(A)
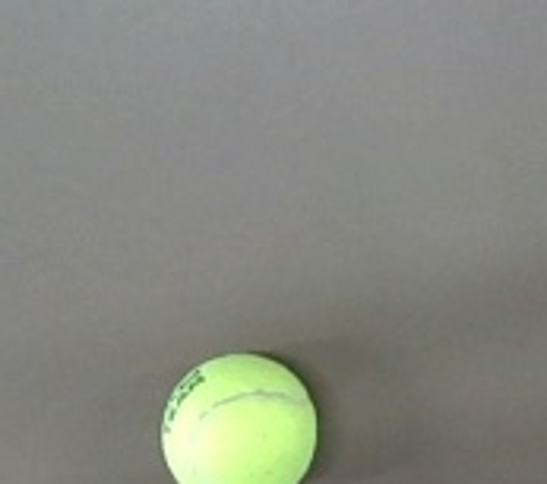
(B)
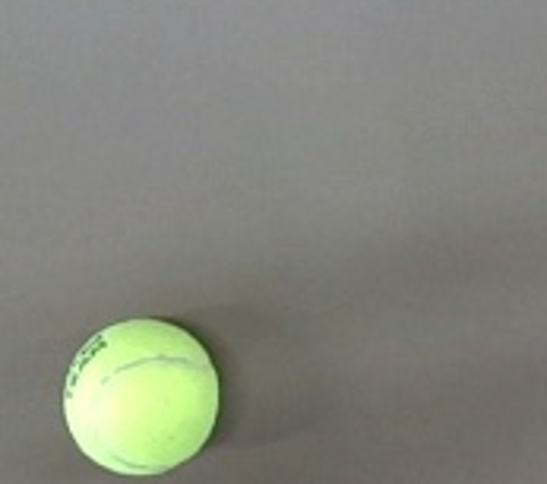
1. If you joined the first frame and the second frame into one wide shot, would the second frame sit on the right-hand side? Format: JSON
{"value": "yes"}
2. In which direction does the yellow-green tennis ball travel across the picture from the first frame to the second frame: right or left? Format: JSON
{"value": "left"}
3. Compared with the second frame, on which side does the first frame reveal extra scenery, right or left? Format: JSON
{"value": "left"}
